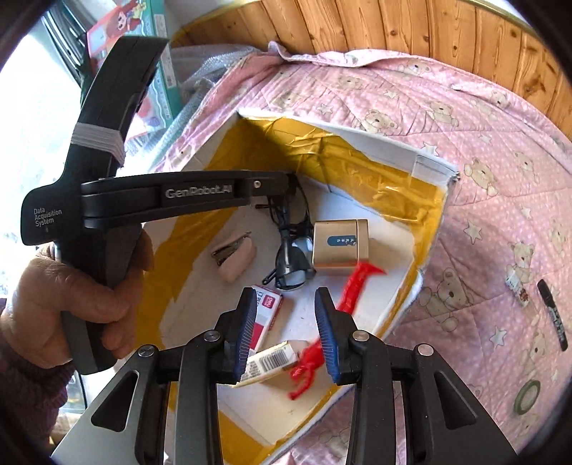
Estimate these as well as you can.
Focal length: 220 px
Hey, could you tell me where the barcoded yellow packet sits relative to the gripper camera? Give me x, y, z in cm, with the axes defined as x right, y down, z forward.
[-1.2, 10.7, 16.5]
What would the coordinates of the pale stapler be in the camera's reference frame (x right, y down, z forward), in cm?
[-5.7, 2.2, 25.3]
